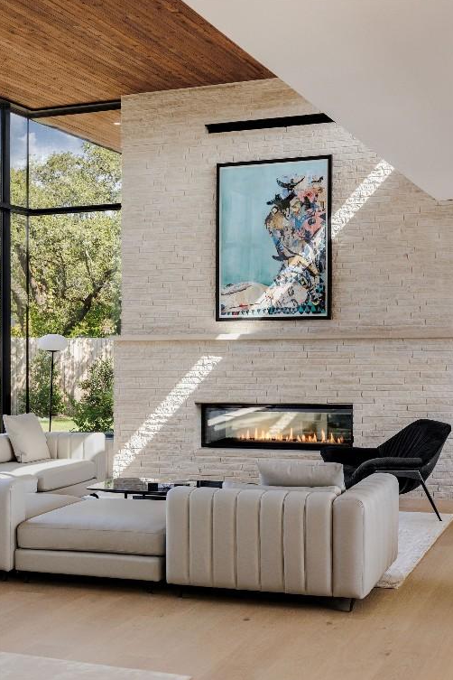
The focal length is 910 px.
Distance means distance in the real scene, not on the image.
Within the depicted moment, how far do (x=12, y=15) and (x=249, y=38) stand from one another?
449 cm

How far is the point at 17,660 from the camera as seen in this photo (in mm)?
4044

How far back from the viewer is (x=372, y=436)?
8.76 m

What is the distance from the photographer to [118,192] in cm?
1017

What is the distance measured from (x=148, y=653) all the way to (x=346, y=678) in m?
0.92

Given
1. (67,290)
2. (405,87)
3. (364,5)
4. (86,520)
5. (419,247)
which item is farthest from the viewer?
(67,290)

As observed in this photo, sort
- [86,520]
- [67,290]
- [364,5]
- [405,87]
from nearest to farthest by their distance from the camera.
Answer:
1. [364,5]
2. [405,87]
3. [86,520]
4. [67,290]

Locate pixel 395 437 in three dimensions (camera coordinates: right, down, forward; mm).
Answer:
(1531, 882, 8196)

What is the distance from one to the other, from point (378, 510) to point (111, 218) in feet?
19.8

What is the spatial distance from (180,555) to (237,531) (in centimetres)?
37

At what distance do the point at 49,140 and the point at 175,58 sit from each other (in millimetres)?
2563

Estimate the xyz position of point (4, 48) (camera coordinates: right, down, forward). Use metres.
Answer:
(-2.04, -2.68, 8.33)

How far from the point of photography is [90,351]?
10.2m

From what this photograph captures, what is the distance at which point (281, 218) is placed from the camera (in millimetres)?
9135

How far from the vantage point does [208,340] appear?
30.5 feet

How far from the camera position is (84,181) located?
33.9 feet

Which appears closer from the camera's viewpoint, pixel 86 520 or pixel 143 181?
pixel 86 520

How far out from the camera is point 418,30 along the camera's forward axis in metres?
3.66

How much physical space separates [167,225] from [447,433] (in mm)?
3725

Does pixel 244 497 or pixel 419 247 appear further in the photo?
pixel 419 247

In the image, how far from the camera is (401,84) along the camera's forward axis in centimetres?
445

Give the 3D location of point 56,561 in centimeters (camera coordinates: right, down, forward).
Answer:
(-101, 131, 536)

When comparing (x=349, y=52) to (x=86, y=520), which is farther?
(x=86, y=520)
